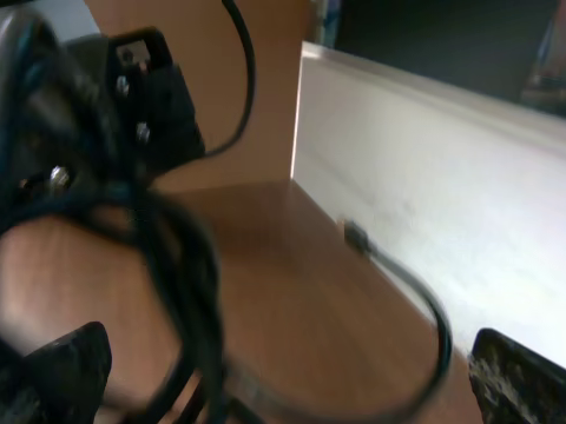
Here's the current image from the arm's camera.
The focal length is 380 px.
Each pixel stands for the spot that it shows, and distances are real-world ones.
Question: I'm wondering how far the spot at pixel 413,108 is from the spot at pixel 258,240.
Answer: ~44.4 centimeters.

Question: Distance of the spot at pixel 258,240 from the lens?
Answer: ~89.7 centimeters.

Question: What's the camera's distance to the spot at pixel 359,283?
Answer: ~78.5 centimeters.

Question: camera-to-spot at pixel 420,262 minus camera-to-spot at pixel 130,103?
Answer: ~51.7 centimeters.

